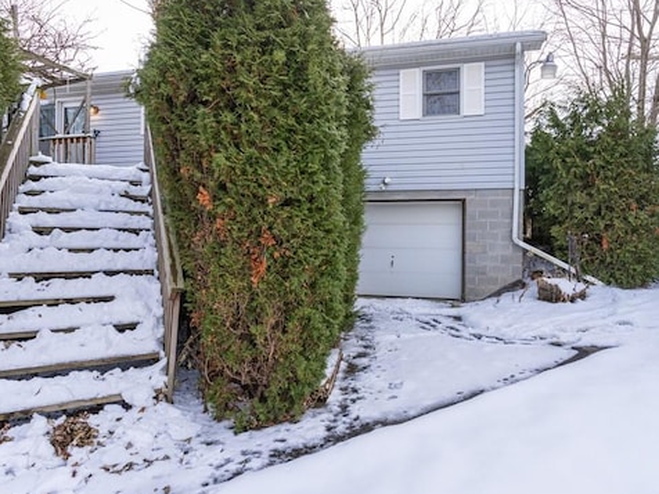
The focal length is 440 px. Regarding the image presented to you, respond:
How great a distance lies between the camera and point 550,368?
11.7 ft

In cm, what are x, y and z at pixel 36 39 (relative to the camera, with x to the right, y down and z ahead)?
(-916, -657, 1484)

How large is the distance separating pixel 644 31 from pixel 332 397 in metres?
12.5

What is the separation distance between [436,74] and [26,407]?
275 inches

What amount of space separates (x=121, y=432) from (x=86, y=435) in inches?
7.1

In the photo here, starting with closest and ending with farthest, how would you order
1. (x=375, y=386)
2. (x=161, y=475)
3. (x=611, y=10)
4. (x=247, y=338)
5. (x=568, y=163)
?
(x=161, y=475) < (x=247, y=338) < (x=375, y=386) < (x=568, y=163) < (x=611, y=10)

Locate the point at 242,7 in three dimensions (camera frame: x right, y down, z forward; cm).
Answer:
(-54, -152, 283)

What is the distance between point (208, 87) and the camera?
2797mm

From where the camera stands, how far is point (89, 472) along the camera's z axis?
2.56m

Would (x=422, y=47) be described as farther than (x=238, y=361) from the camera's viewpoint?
Yes

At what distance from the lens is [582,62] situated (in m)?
12.2

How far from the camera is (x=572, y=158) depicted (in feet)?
21.3

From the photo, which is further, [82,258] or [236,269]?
[82,258]

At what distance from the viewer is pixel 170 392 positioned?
3.23 meters

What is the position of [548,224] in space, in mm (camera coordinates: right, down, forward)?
(3700, -372, 7115)

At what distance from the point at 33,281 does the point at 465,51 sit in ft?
21.5

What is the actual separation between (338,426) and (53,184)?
13.5 feet

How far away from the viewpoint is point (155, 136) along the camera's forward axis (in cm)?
308

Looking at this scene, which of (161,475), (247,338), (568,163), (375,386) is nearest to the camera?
(161,475)

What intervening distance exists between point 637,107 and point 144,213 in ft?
31.1

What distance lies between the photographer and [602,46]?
446 inches

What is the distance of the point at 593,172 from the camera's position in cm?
638
